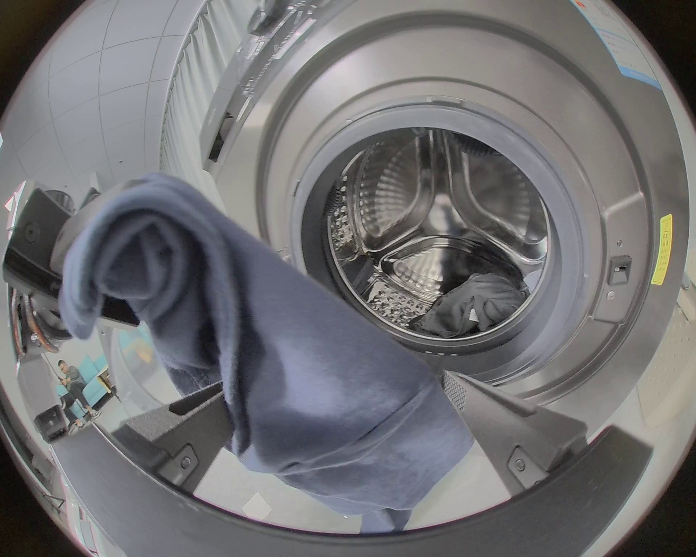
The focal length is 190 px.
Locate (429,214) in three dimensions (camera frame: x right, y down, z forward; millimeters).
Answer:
(181, -143, 390)

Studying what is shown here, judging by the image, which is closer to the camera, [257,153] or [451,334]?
[257,153]

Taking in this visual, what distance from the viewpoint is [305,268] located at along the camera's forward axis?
10.34 inches

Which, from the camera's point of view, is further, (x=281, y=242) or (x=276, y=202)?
(x=281, y=242)

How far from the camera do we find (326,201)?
0.783 ft

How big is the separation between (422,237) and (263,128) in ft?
1.284

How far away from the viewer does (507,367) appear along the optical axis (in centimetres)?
15.0

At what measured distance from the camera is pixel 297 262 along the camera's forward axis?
0.262 meters

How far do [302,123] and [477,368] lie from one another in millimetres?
337

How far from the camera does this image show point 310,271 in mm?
271

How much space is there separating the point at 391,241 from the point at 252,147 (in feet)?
1.285

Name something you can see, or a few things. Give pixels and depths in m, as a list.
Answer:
- drum (405, 210): 0.423 m

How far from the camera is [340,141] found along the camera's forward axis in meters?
0.138

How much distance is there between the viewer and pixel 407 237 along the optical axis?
45.9cm

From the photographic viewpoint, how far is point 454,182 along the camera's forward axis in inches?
12.67

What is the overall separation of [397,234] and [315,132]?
0.358 meters

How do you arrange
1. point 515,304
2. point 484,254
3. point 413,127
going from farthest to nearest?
point 484,254, point 515,304, point 413,127

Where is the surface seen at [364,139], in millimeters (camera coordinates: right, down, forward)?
(12, -110, 129)
